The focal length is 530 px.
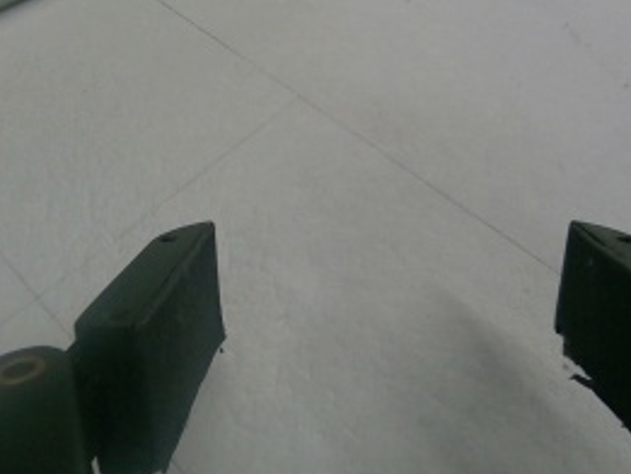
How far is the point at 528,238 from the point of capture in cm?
13.9

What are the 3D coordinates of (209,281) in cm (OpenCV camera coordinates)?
(-1.8, 0.8, 9.3)

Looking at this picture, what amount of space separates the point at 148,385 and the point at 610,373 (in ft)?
0.23

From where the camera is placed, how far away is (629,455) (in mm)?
111

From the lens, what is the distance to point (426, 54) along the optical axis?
17.5 centimetres

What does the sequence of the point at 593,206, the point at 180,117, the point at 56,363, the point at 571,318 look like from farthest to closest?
1. the point at 180,117
2. the point at 593,206
3. the point at 571,318
4. the point at 56,363

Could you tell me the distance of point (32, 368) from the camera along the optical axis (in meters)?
0.07

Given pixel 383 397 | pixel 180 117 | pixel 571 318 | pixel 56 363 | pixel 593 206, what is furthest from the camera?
pixel 180 117

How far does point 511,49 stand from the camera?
0.17 meters

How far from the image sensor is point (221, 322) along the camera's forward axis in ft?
0.40

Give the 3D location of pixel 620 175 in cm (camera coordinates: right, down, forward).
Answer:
(8.9, -1.8, 14.8)

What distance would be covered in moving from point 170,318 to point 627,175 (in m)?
0.14

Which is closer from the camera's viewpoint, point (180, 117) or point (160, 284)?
point (160, 284)

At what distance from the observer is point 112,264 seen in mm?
140

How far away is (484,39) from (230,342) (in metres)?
0.13

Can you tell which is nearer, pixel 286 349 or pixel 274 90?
pixel 286 349

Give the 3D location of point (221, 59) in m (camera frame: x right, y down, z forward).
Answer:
(-0.031, -0.060, 0.177)

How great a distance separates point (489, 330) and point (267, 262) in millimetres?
58

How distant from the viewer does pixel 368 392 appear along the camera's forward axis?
0.12m

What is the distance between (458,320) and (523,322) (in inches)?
0.63

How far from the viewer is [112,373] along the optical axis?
0.222ft

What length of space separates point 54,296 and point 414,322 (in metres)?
0.09

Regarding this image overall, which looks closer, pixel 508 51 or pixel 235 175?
pixel 235 175
